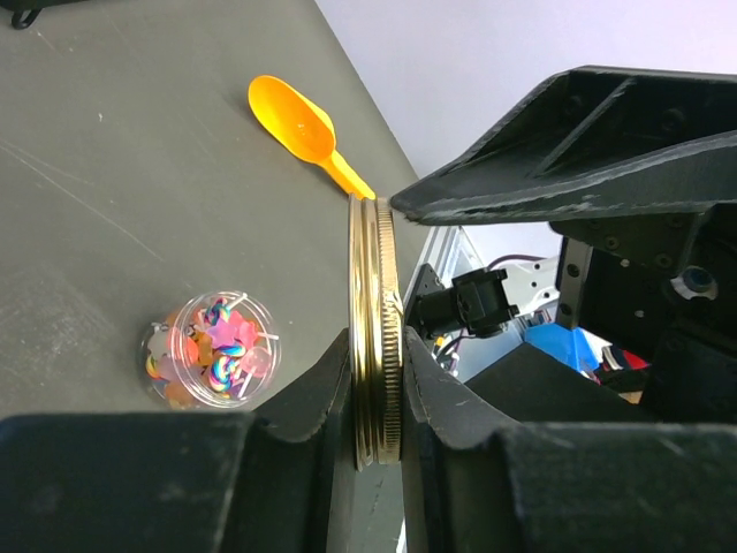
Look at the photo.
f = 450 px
Find the depth of the spot at pixel (313, 407). In centimeters, please. Reply in plain English.
The depth is 7.8 cm.

Find the depth of the orange scoop located at (297, 119). In centimeters, please. Reply in plain English.
The depth is 50.9 cm.

Find the depth of the round gold lid located at (374, 278). In centimeters, please. Reply in plain English.
The depth is 10.6 cm.

Find the depth of the candies located at (217, 349). In centimeters, please. Reply in plain English.
The depth is 31.8 cm.

Find the depth of the spot at pixel (523, 290). In centimeters, please. Reply in plain English.
The depth is 54.9 cm.

Find the depth of the spot at pixel (716, 89). In centimeters, please. Reply in plain English.
The depth is 11.7 cm.

